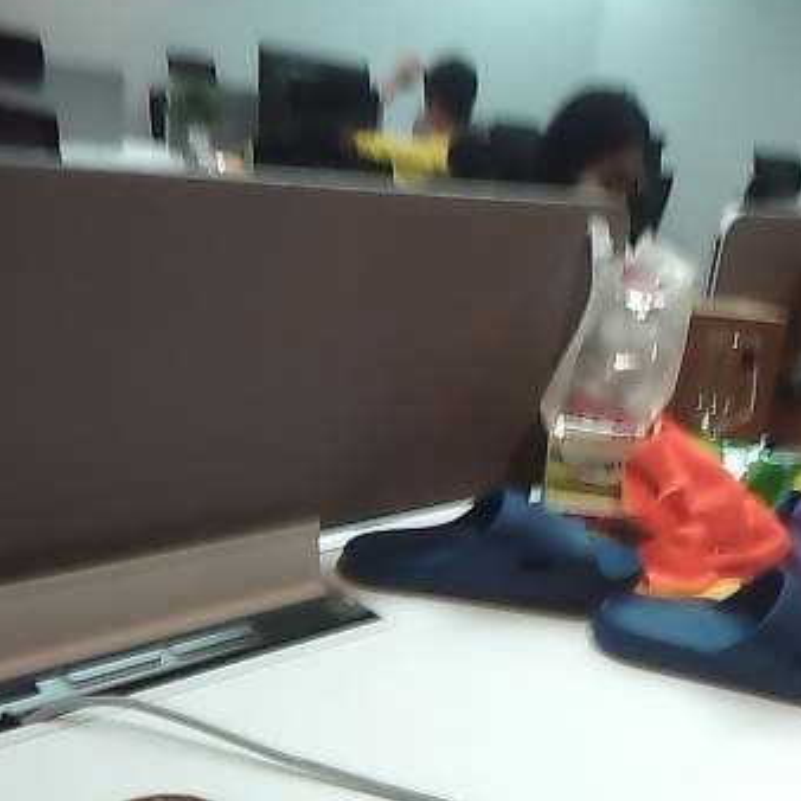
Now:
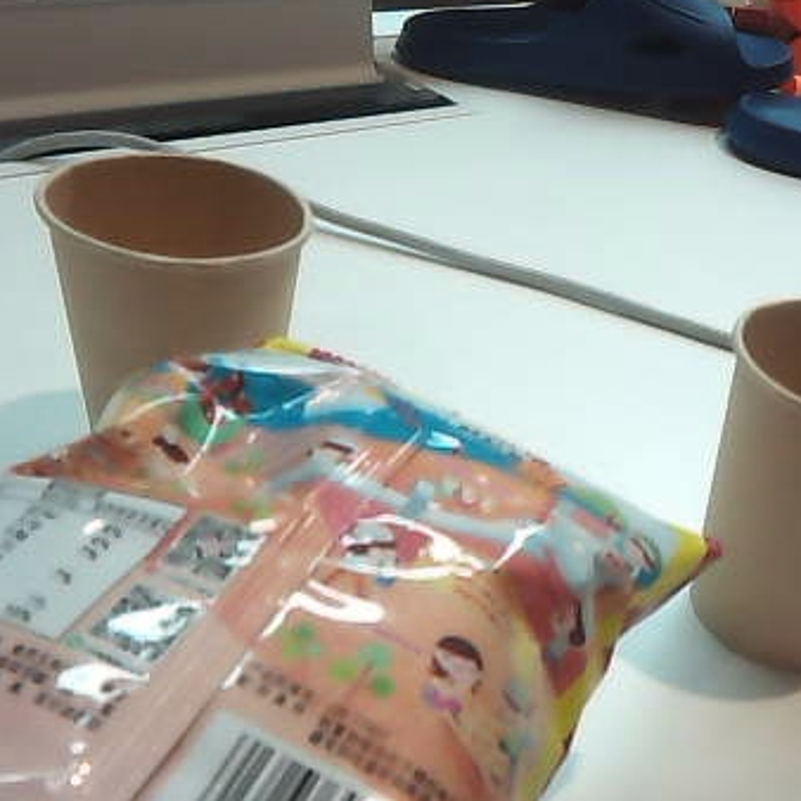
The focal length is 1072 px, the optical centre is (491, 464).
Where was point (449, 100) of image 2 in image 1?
[375, 615]
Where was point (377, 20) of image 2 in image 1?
[325, 538]
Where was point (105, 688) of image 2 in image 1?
out of view
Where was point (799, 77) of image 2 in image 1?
[652, 573]
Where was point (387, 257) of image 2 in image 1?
[317, 787]
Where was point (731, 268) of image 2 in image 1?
[584, 773]
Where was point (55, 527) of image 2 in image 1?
out of view
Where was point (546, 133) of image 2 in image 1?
[451, 641]
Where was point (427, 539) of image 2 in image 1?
out of view
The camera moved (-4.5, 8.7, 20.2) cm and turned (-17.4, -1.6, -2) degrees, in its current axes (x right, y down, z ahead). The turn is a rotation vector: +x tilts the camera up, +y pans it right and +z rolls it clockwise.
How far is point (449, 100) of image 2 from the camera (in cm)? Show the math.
Same point in image 1: (375, 615)
Lens distortion: small
With the camera's turn undone = (375, 615) rotated by (17.4, 1.6, 2) degrees = (406, 283)
Parallax in y = 283 - 100 = 183 px
Pixels from centre = 283 - 464 = -181 px
Depth = (focal length * move down - pixels from centre * move ahead) / parallax = (1072 * 8.7 - (-181) * 20.2) / 183 = (9326.4 - (-3656.2)) / 183 = 12982.6 / 183 = 70.9 cm
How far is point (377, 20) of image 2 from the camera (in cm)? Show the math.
Same point in image 1: (325, 538)
Lens distortion: small
With the camera's turn undone = (325, 538) rotated by (17.4, 1.6, 2) degrees = (355, 202)
Parallax in y = 202 - 20 = 182 px
Pixels from centre = 202 - 464 = -262 px
Depth = (focal length * move down - pixels from centre * move ahead) / parallax = (1072 * 8.7 - (-262) * 20.2) / 182 = (9326.4 - (-5292.4)) / 182 = 14618.8 / 182 = 80.3 cm
